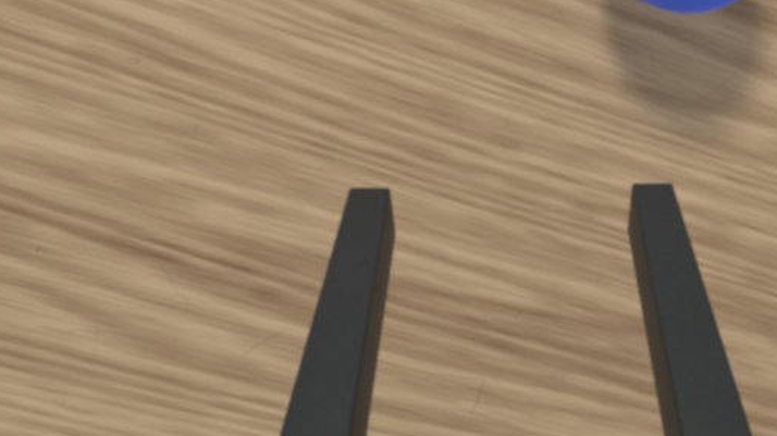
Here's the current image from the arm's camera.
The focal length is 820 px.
> Looking at the image, is the spot at <552, 153> situated on the gripper's left or right?
right
> Distance from the jaw tips to the spot at <70, 324> along the approach axis in centimeters?
10.3 cm
> How far is the spot at <70, 324> displaced sideways from the gripper fingers in centimeters?
15.6 cm left
> Find the distance between the spot at <552, 153> and the camera. Measure in centimeters.
29.9 cm
